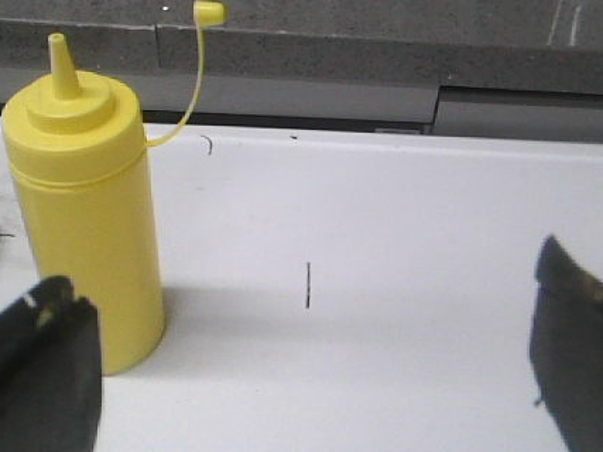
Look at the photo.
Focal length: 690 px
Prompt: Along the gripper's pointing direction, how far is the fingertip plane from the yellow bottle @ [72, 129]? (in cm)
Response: 18.2

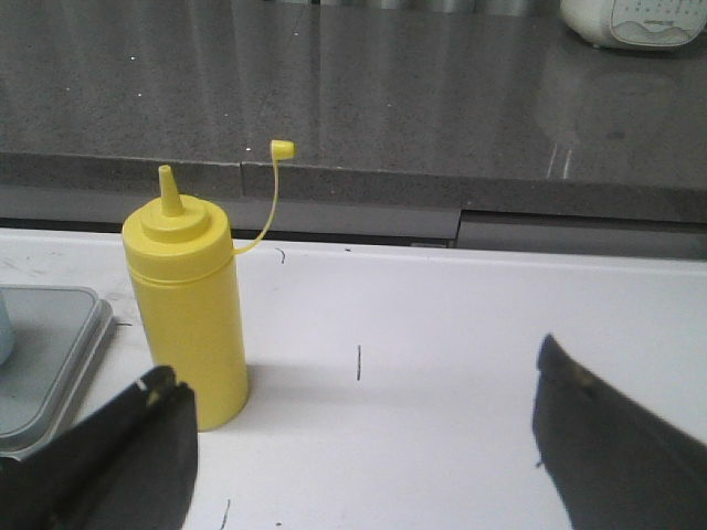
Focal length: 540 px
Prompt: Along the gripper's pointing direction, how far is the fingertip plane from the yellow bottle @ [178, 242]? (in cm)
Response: 18.9

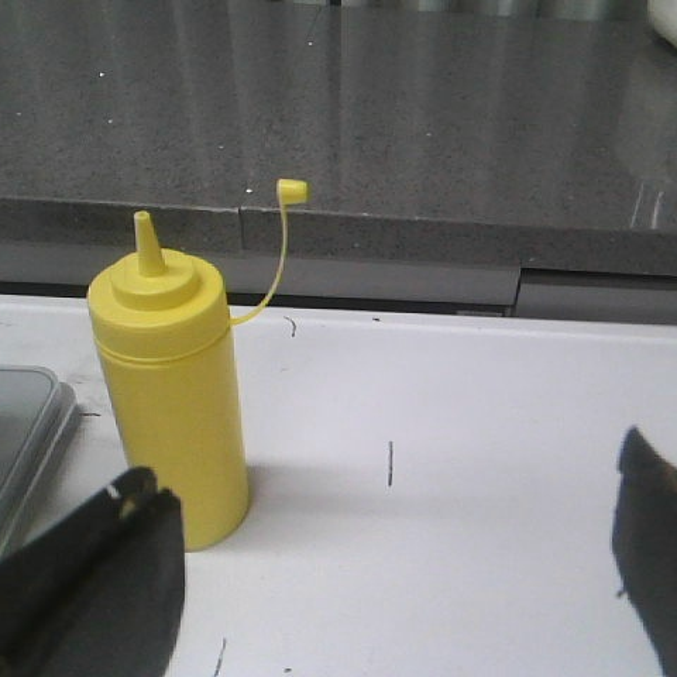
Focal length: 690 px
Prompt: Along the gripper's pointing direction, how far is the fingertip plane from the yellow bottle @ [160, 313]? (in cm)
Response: 18.7

